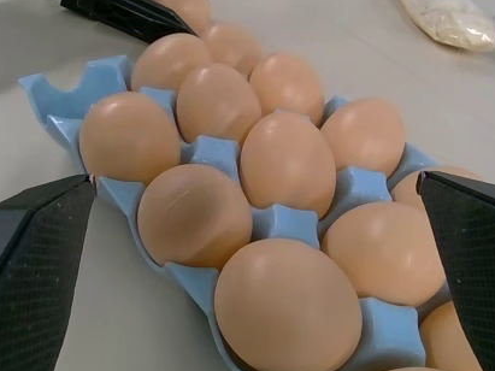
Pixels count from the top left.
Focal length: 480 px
(1) open gripper how much for the tan egg located at (288,314)?
A) 6.4 inches
B) 1.8 inches
C) 3.4 inches
Solution: B
(2) The outer egg located at (128,136) width?
A) 2.6 inches
B) 1.6 inches
Solution: B
(3) For this image, determine the depth of the outer egg located at (128,136).
A) 7.5 inches
B) 12.4 inches
C) 4.5 inches
Solution: A
(4) How far is the tan egg located at (288,314) from where the picture was taken?
A) 2.1 inches
B) 5.5 inches
C) 3.4 inches
Solution: B
